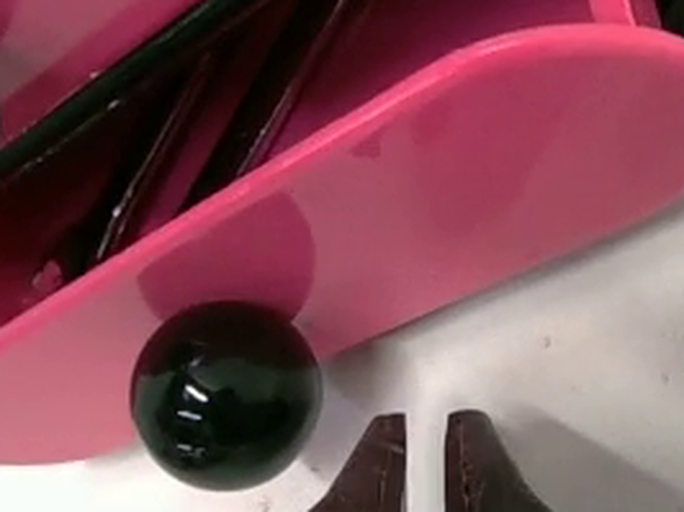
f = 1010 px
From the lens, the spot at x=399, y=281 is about 15.7 centimetres away.
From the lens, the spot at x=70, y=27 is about 14.2 centimetres away.
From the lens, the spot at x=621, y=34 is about 11.2 centimetres away.
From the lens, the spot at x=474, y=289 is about 16.3 centimetres away.
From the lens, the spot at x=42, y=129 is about 16.1 centimetres away.
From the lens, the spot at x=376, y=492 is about 10.9 centimetres away.
